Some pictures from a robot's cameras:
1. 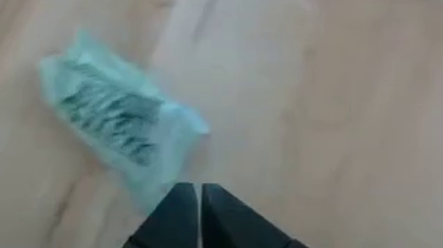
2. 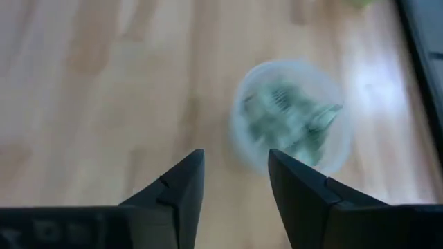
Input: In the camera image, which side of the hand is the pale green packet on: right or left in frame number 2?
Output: right
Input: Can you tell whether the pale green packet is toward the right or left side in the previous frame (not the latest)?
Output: left
